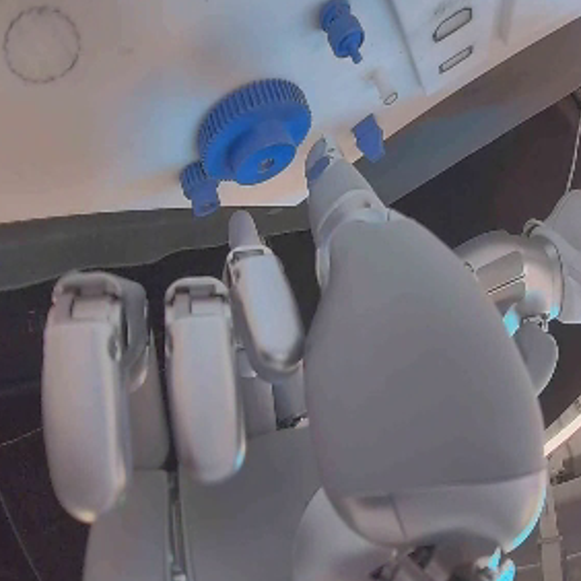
> Is pixel 147,79 nearer to the point the photo was taken from than pixel 365,46?
Yep
> Estimate the camera's range to pixel 145,110. No need to be exact. Use a full sentence.
The distance between the camera and pixel 145,110 comes out to 105 mm.
> What is the direct line distance between pixel 365,46 and pixel 110,56? No need to be exact. Use a full sentence.
The direct distance between pixel 365,46 and pixel 110,56 works out to 121 mm.
> How far from the camera would you say pixel 110,56 is? No need to be exact. Use a full sentence.
From where the picture was taken, pixel 110,56 is about 73 mm away.
> How far off is pixel 287,71 from pixel 128,219? No need to be exact. Use a full sentence.
The segment joining pixel 128,219 and pixel 287,71 has a length of 139 mm.
> In this picture, how far from the camera is pixel 128,219? No need to be exact. Use a full sentence.
Pixel 128,219 lies at roughly 182 mm from the camera.
> What's the depth of pixel 287,71 in this frame? No need to be exact. Use a full sentence.
Judging by eye, pixel 287,71 is 121 mm from the camera.
> I want to know how far pixel 413,40 is from the camera. No need to be exact. Use a full sentence.
The distance between the camera and pixel 413,40 comes out to 122 mm.
